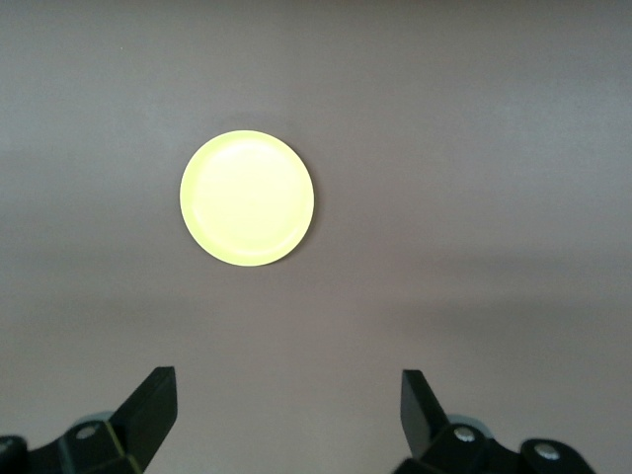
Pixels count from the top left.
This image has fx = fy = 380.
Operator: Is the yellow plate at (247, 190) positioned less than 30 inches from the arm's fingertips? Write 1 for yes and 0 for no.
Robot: 1
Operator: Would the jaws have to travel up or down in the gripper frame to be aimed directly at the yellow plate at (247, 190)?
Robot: up
